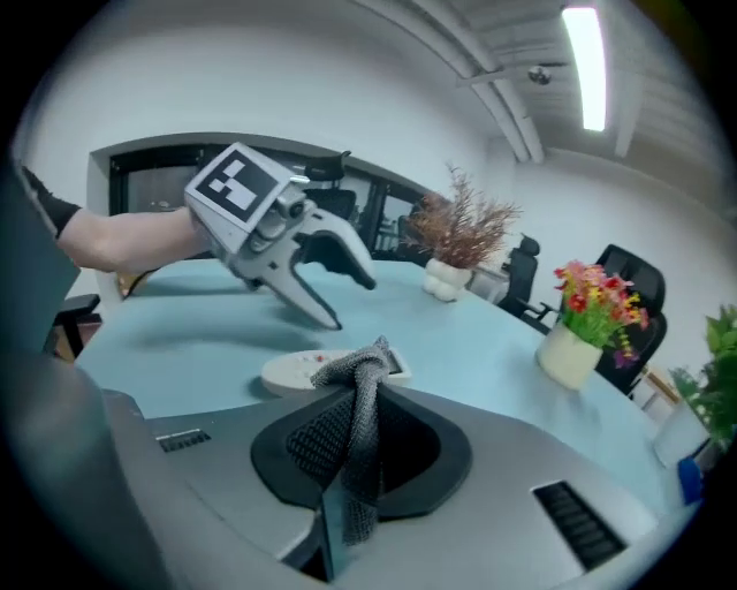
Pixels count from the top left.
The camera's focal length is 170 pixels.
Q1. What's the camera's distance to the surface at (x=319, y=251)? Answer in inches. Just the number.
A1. 8.3

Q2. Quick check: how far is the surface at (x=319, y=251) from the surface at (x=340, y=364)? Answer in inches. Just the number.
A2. 5.9

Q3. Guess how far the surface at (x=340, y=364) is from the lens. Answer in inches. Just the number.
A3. 4.1

